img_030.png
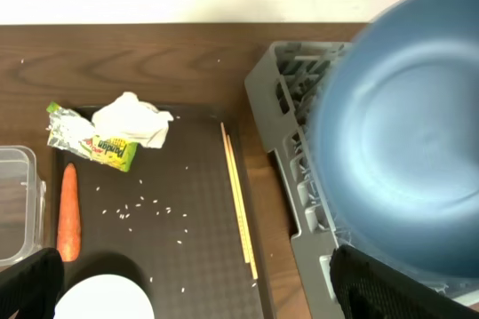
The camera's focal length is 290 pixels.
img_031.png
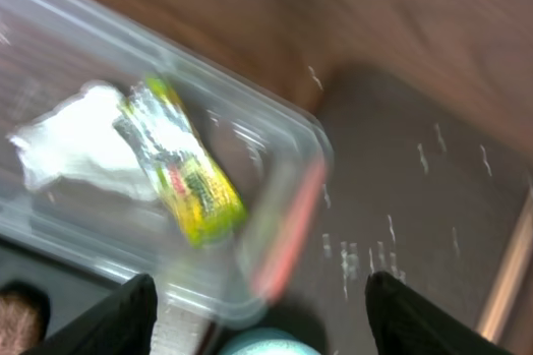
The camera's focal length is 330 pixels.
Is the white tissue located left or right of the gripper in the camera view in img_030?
left
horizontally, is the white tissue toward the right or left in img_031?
left
